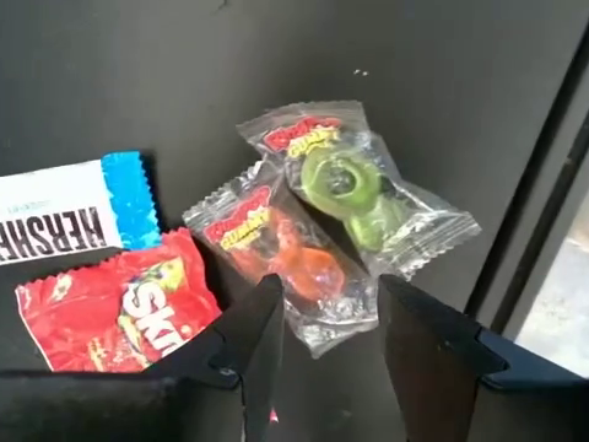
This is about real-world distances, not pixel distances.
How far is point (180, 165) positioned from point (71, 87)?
42 millimetres

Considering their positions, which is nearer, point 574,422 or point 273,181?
point 574,422

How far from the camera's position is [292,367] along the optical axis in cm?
15.7

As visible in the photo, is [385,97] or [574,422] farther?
[385,97]

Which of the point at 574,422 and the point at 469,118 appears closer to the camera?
the point at 574,422

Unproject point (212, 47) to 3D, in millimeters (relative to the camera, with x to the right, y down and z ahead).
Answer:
(-26, -55, 125)

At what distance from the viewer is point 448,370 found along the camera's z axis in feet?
0.21

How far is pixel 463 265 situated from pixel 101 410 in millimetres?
141

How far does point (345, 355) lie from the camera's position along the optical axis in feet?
0.51

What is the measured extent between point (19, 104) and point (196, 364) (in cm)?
11.7

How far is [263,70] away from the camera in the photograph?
0.13 m

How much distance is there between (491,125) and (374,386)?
0.11 metres

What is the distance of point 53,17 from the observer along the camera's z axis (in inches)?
4.73

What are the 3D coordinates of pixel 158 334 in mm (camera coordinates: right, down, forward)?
(-48, 40, 138)

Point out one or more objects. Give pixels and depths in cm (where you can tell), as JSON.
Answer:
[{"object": "white-and-blue bar", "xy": [14, 233], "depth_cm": 12.8}, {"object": "red packet", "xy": [118, 306], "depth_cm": 13.6}, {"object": "clear-wrapped orange ring", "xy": [296, 265]}, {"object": "green ring", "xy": [345, 184]}]

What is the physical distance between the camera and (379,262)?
128mm

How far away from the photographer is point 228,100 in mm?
130

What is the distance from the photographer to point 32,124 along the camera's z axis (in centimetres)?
12.8
